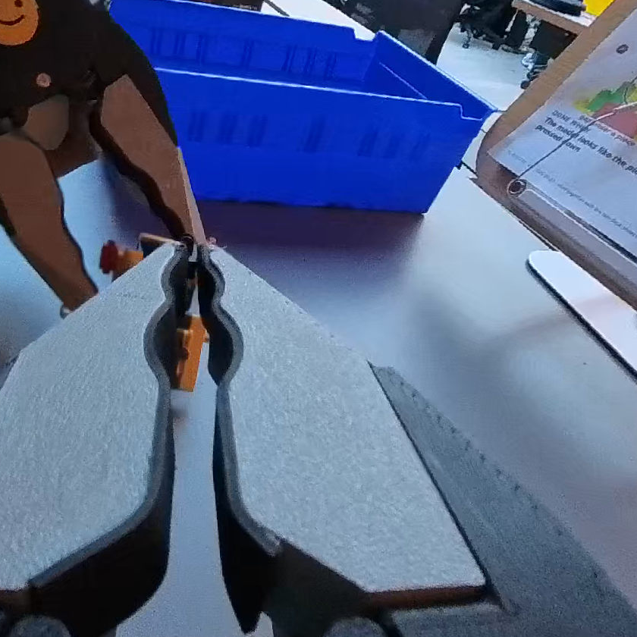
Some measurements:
Along the viewing direction, how far away is pixel [76, 268] (inches)?
10.1 inches

Pixel [196, 539] — depth (inches)?
9.8 inches

Does pixel [566, 218] or pixel [105, 69] sit farther from the camera?
pixel [566, 218]

What is the depth value of pixel [100, 202] (inches)?
17.0 inches

Straight-line distance, pixel [347, 383] to pixel [105, 69] (inches)?
9.0 inches

